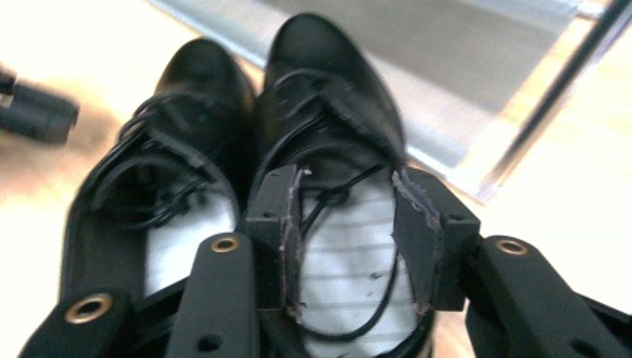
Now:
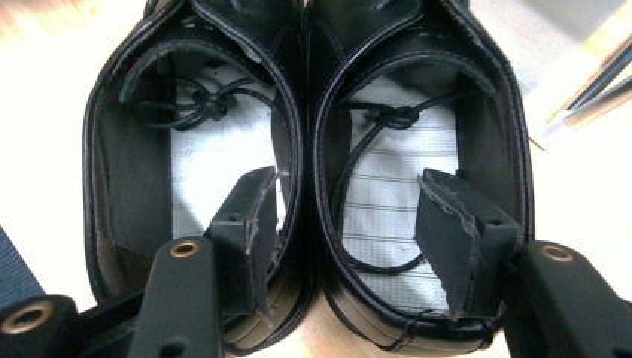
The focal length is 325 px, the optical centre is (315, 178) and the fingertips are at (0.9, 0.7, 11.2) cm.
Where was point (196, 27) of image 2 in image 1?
[153, 146]
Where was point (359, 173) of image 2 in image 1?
[313, 248]
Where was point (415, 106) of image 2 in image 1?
[345, 184]
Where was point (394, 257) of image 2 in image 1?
[351, 325]
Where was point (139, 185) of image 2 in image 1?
[111, 280]
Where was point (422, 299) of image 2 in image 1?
out of view
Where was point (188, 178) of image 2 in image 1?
[163, 270]
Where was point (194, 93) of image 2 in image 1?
[163, 194]
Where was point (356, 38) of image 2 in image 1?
[278, 136]
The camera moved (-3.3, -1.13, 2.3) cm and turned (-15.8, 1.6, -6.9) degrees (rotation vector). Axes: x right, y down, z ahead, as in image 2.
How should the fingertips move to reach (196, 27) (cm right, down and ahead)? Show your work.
Match in image 1: (153, 146)
Lens distortion: small
Without the rotation = (153, 146) rotated by (15.8, -1.6, 6.9) degrees = (139, 27)
Parallax in x = 139 - 196 = -57 px
Pixels from centre = 139 - 315 = -176 px
Depth = (focal length · move right - pixels from centre · move ahead) / parallax = (325 · (-3.3) - (-176) · 2.3) / (-57) = (-1072.5 - (-404.8)) / (-57) = -667.7 / (-57) = 11.7 cm
Right of the camera = (x - centre x) · depth / focal length = (196 - 315) · 11.7 / 325 = -4.3 cm
Down from the camera = (y - centre y) · depth / focal length = (27 - 178) · 11.7 / 325 = -5.4 cm
From the fingertips = (right, down, depth) - fingertips = (-4.3, -5.4, 11.7) - (0.9, 0.7, 11.2) = (-5.2, -6.1, 0.5) cm
Between the fingers? no
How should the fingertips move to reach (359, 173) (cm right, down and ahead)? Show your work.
Match in image 1: (313, 248)
Lens distortion: small
Without the rotation = (313, 248) rotated by (15.8, -1.6, 6.9) degrees = (301, 156)
Parallax in x = 301 - 359 = -58 px
Pixels from centre = 301 - 315 = -14 px
Depth = (focal length · move right - pixels from centre · move ahead) / parallax = (325 · (-3.3) - (-14) · 2.3) / (-58) = (-1072.5 - (-32.2)) / (-58) = -1040.3 / (-58) = 17.9 cm
Right of the camera = (x - centre x) · depth / focal length = (359 - 315) · 17.9 / 325 = 2.4 cm
Down from the camera = (y - centre y) · depth / focal length = (173 - 178) · 17.9 / 325 = -0.3 cm
From the fingertips = (right, down, depth) - fingertips = (2.4, -0.3, 17.9) - (0.9, 0.7, 11.2) = (1.5, -1.0, 6.7) cm
Between the fingers? no
